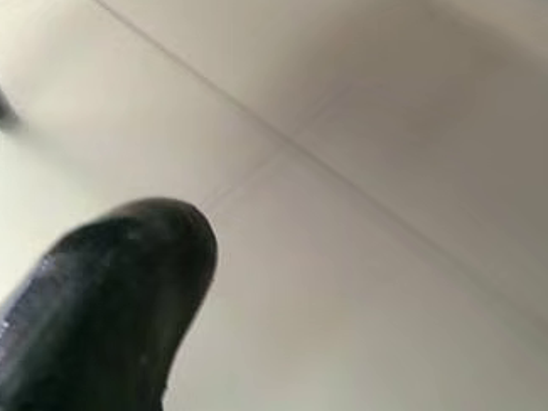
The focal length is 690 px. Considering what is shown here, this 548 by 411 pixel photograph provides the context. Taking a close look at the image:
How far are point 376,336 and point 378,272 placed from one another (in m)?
0.075

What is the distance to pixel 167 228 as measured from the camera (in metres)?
0.089

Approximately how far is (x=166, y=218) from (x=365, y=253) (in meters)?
0.749

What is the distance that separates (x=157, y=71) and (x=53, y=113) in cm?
14.9

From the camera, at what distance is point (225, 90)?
928 millimetres

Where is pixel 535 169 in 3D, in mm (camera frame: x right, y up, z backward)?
(329, 45, -831)

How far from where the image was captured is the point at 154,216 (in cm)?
8.9

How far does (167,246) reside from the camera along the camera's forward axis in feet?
0.283

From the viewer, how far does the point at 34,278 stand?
7.3cm

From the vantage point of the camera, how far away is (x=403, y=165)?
0.850 m

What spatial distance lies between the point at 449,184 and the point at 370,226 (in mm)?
112

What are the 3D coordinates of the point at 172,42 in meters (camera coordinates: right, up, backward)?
(-0.144, 0.233, -0.981)

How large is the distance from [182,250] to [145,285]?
0.037 feet

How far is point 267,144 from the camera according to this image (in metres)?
0.896

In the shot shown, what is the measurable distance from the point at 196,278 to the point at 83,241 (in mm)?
22

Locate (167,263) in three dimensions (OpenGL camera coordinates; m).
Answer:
(-0.013, -0.007, -0.086)

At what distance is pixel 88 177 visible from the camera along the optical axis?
0.868 metres

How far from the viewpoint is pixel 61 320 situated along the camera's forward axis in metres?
0.068
